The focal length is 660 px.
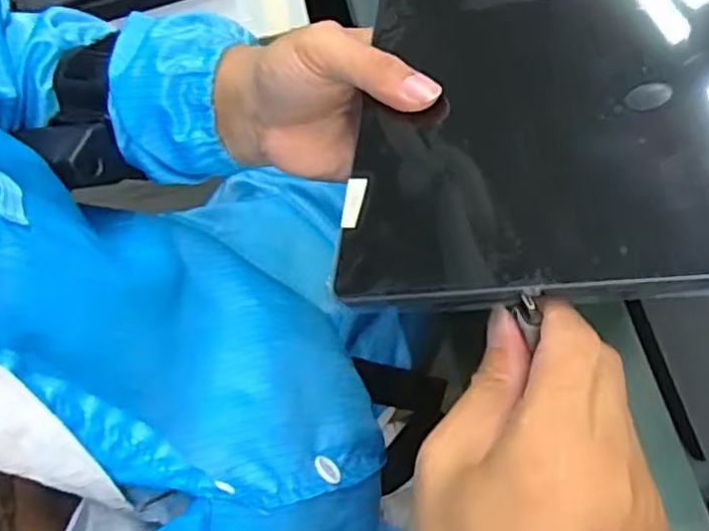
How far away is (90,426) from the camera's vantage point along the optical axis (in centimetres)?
27.6

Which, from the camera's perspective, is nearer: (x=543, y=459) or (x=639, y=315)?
(x=543, y=459)

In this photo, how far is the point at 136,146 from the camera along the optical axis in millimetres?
388

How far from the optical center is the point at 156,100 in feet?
1.216

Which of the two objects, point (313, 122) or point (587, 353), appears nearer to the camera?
point (587, 353)

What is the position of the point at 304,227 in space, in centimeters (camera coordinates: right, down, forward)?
(-3.8, -3.4, 57.8)

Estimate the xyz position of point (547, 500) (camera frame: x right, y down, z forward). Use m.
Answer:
(0.061, 0.073, 0.205)

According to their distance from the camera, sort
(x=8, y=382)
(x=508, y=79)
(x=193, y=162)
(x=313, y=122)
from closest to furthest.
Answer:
1. (x=8, y=382)
2. (x=508, y=79)
3. (x=313, y=122)
4. (x=193, y=162)

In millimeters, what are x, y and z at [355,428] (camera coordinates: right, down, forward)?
(5, 106, 449)

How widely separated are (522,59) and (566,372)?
0.477ft

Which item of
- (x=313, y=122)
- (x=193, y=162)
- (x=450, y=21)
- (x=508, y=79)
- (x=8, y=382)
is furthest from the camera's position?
(x=193, y=162)

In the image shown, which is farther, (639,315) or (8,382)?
(639,315)

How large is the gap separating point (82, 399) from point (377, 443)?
236 mm

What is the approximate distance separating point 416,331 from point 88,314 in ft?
1.074

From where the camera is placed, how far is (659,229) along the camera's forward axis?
0.734ft

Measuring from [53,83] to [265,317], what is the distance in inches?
7.11

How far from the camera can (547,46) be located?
28.2 cm

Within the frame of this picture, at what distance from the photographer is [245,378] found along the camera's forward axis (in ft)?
1.308

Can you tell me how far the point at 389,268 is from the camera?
0.889 ft

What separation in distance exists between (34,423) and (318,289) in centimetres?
32.2

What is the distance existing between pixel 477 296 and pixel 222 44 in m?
0.212

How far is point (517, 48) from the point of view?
289mm

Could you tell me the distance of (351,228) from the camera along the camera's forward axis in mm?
289
